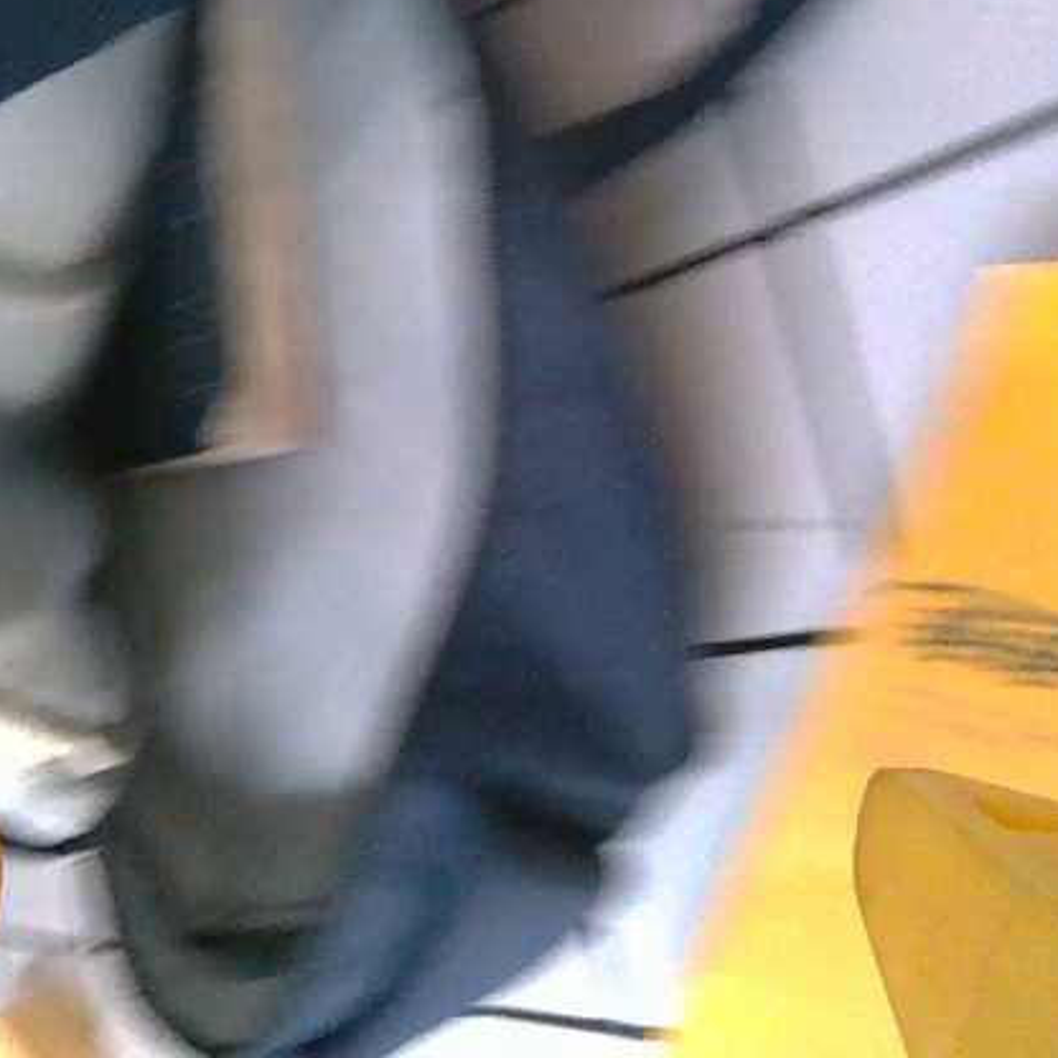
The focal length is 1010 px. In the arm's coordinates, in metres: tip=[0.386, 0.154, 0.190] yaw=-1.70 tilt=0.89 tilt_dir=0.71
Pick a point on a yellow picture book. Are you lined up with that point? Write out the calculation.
Yellow picture book: pixel (1028, 649)
Spot straight below the gripper: (936, 657)
Gap right in the image ≈ 0.017 m
Gap up in the image ≈ 0.002 m
Image right, in the arm's axes = (cos(yaw), sin(yaw)) = (cos(-1.70), sin(-1.70)) = (-0.129, -0.992)
Image up, in the arm's axes = (-sin(yaw), cos(yaw)) = (0.992, -0.129)
Move = gap right × image right + gap up × image up = 0.017 × (-0.129, -0.992) + 0.002 × (0.992, -0.129) = (0.000, -0.017) m
New position = tip + move = (0.386, 0.154) + (0.000, -0.017) = (0.386, 0.137) m
Length of the move = √(0.000² + (-0.017)²) = 0.017 m
Lined up (within 0.02 m)? 0.017 < 0.02, so yes
